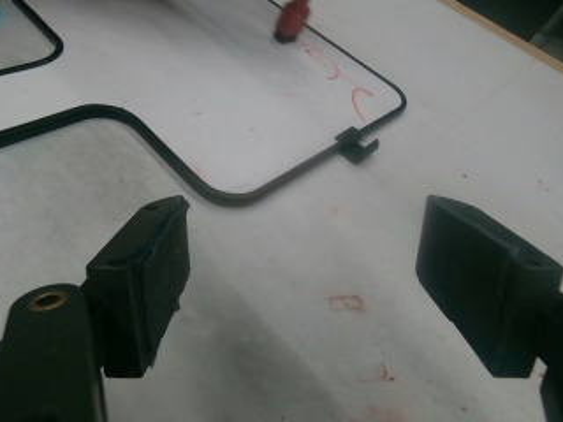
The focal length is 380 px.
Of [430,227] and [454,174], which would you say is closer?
[430,227]

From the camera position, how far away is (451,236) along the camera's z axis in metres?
0.09

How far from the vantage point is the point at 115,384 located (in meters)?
0.11

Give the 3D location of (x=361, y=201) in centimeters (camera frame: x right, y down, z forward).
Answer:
(3.8, -0.5, 18.5)

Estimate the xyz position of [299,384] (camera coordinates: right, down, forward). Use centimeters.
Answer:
(0.6, 5.7, 12.5)

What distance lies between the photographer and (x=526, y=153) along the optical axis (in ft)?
0.82

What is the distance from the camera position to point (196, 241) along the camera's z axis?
14.8cm

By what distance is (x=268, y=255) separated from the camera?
6.00 inches

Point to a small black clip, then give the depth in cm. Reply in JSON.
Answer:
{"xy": [358, 146], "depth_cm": 20.1}

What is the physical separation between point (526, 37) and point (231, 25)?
1.62 meters

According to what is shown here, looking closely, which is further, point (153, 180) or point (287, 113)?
point (287, 113)

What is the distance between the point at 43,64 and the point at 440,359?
21.9cm

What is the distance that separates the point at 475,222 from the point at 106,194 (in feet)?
0.43

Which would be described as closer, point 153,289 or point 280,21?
point 153,289

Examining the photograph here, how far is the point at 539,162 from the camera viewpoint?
9.78 inches

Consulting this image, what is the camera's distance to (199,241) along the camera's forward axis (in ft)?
0.49

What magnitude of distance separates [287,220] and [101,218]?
0.07 m

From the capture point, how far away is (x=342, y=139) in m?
0.20
